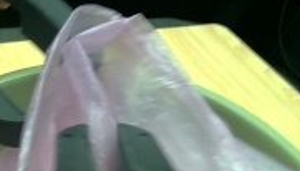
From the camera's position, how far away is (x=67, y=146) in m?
0.09

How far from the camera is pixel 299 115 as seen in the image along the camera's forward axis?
1.952 ft

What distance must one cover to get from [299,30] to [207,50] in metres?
1.15

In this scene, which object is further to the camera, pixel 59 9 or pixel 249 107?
pixel 249 107

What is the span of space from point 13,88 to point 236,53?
54.8 cm

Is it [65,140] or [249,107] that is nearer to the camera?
[65,140]

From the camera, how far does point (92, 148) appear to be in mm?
88

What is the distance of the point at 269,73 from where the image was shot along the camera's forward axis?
668mm

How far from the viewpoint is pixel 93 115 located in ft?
0.33

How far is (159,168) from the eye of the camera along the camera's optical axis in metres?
0.08

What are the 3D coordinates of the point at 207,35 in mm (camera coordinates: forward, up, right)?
(722, 90, 102)

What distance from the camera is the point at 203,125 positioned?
0.14 m

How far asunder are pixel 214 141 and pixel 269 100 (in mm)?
497

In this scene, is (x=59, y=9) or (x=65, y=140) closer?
(x=65, y=140)

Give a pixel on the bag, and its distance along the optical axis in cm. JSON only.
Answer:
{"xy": [98, 135], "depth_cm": 9.5}

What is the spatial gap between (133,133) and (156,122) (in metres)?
0.04

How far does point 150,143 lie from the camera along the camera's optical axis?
92 millimetres

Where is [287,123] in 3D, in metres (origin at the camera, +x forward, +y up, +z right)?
(0.573, -0.058, 0.195)
